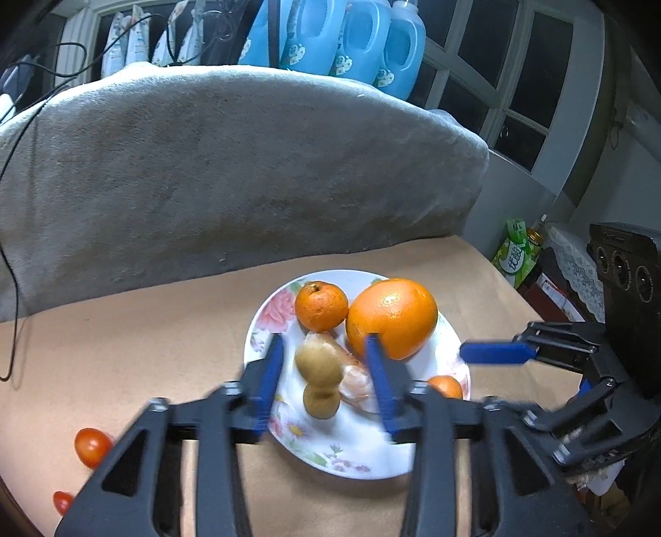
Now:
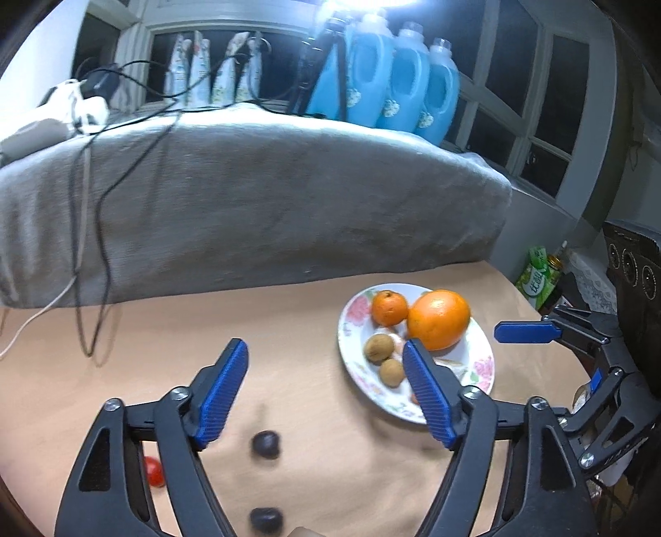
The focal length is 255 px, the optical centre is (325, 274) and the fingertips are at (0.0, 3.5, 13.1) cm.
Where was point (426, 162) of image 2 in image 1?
[373, 108]
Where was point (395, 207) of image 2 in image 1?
[331, 169]
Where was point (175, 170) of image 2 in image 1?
[45, 158]
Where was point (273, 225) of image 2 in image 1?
[161, 205]
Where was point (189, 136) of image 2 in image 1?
[56, 114]
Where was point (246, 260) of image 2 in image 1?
[141, 253]
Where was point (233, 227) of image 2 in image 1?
[115, 215]
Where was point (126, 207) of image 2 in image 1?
[13, 211]
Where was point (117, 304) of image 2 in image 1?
[30, 317]
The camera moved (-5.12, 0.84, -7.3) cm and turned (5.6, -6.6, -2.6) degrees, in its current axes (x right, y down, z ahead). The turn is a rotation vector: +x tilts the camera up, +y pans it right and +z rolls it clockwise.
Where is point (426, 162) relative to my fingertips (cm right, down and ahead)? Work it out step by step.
In image 1: (373, 108)
Lens distortion: too large to triangulate
Depth: about 26.7 cm
Right of the camera: about 12.2 cm
Down from the camera: about -13.3 cm
Offset = (right, down, depth) - fingertips = (12.2, -13.3, 26.7) - (0.0, 3.5, 13.1) = (12.2, -16.8, 13.6) cm
Between the fingers? no
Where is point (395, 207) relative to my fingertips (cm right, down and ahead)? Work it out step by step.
In image 1: (331, 169)
Lens distortion: too large to triangulate
Depth: about 29.4 cm
Right of the camera: about 8.6 cm
Down from the camera: about -8.1 cm
Offset = (right, down, depth) - fingertips = (8.6, -8.1, 29.4) - (0.0, 3.5, 13.1) = (8.6, -11.6, 16.3) cm
Between the fingers? no
